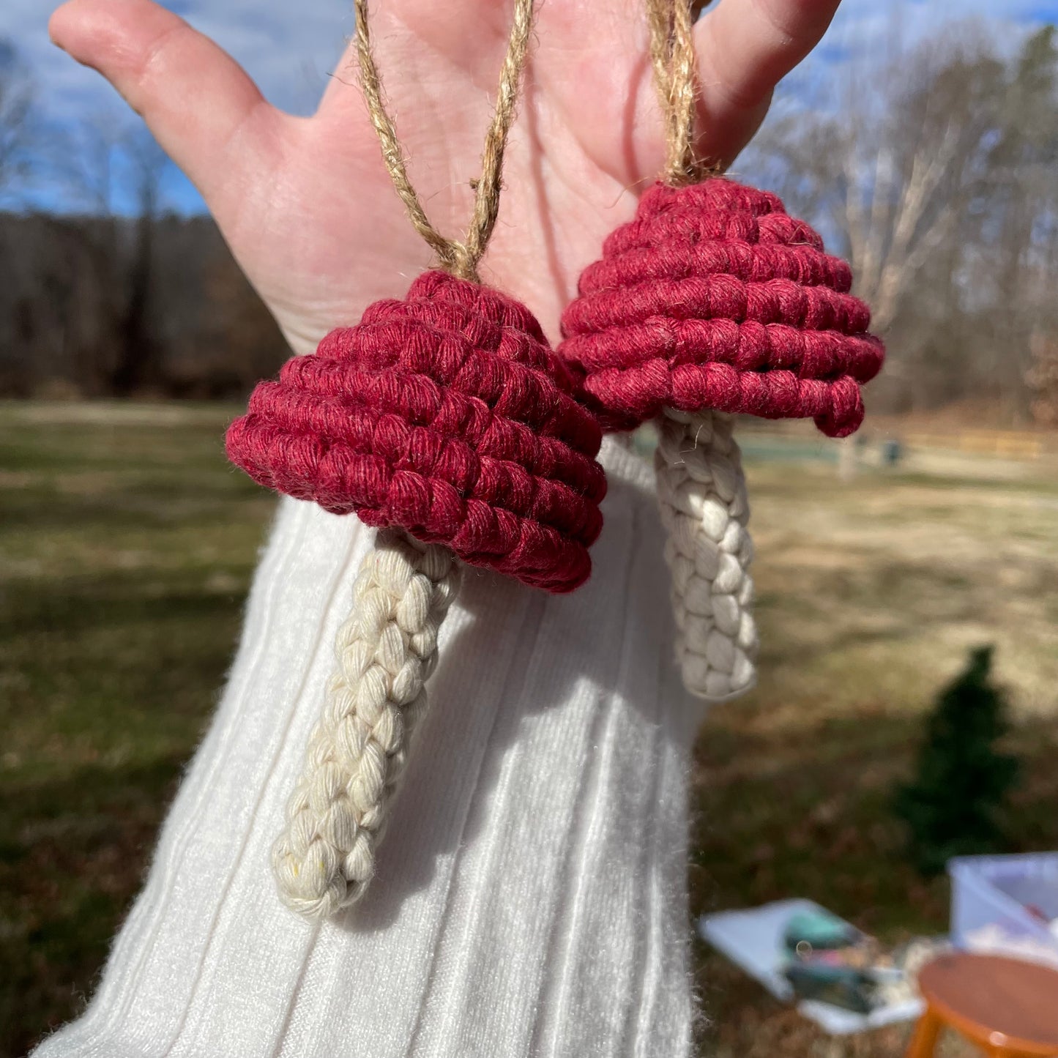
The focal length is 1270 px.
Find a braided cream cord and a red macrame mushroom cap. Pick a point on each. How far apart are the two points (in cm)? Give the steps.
Braided cream cord: at (364, 724), depth ≈ 20.5 cm
Red macrame mushroom cap: at (440, 430), depth ≈ 19.8 cm
Difference across the image ≈ 4.9 cm
Depth difference = 20.5 - 19.8 = 0.7 cm
Total distance = √(difference across the image² + depth difference²) = √(4.9² + 0.7²) = 4.9 cm
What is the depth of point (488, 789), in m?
0.233
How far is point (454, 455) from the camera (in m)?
0.197
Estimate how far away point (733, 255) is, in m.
0.216
